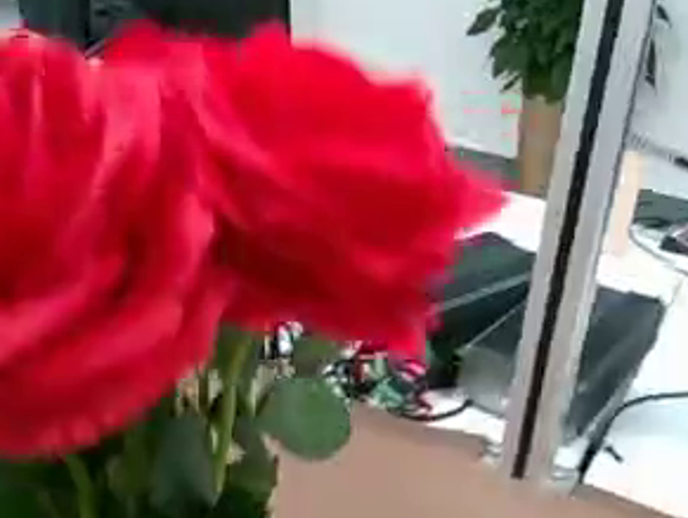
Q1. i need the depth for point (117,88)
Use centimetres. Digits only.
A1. 19

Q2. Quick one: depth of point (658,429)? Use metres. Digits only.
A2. 0.81

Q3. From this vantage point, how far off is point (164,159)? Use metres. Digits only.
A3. 0.18

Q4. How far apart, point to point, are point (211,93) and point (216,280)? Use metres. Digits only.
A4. 0.04

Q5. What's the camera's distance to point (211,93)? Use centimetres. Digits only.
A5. 20

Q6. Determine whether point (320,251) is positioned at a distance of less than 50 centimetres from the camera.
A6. Yep

